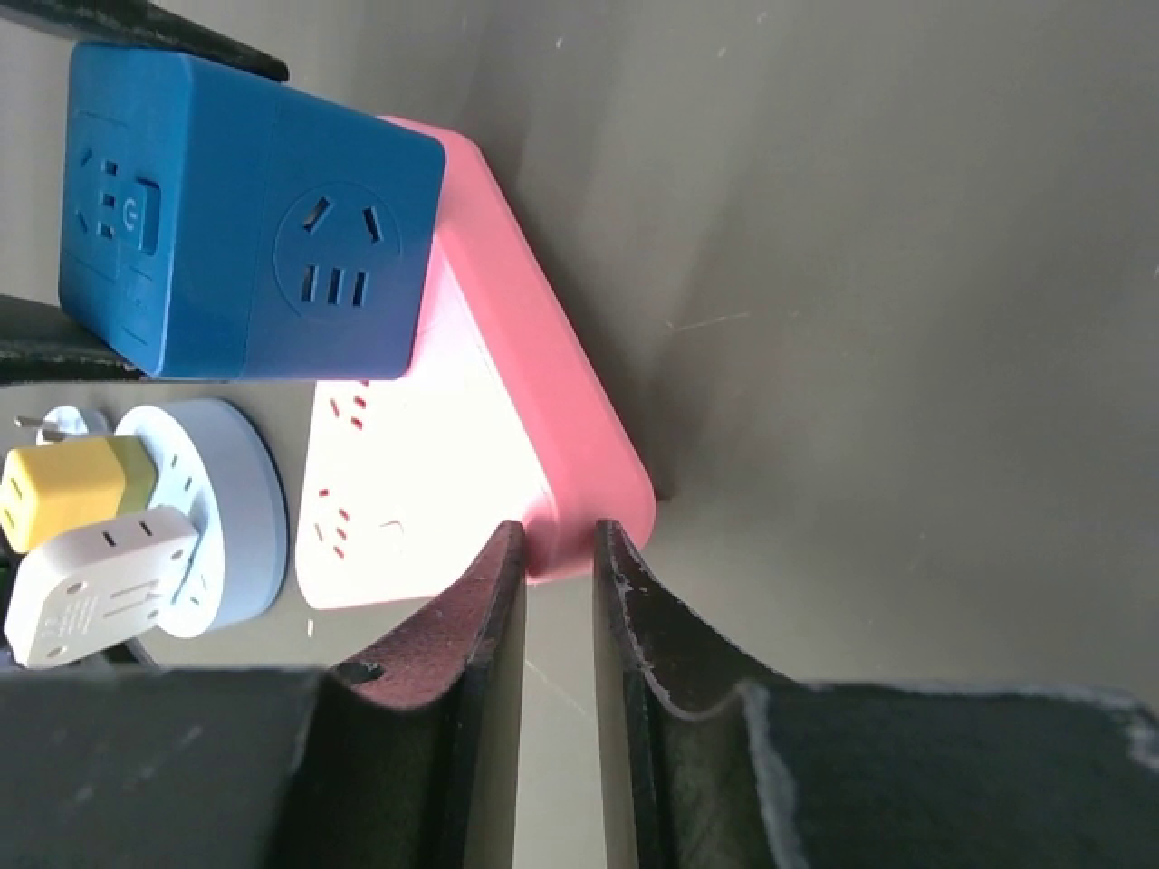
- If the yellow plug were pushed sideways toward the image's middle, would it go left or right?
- Right.
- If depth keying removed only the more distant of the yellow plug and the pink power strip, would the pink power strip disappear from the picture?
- No.
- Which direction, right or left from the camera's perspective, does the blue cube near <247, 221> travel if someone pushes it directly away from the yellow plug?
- Right.
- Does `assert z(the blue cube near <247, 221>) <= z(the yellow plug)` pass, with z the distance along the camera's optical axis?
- Yes.
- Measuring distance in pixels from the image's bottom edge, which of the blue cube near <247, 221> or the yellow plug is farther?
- The blue cube.
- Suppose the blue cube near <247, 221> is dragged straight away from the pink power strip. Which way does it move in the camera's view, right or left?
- Left.
